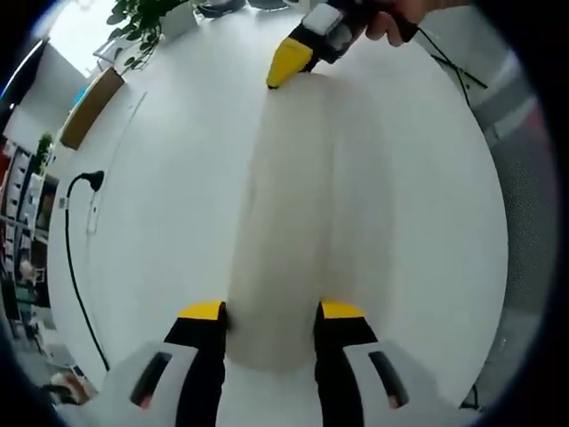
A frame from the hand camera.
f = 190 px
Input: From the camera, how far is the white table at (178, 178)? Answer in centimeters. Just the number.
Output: 16.7
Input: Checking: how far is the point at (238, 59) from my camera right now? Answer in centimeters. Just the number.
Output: 20.8
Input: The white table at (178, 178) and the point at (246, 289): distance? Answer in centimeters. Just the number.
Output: 13.0
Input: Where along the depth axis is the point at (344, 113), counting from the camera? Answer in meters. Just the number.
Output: 0.150
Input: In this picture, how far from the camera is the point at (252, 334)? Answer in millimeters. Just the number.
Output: 95
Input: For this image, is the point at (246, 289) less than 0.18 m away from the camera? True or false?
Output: true
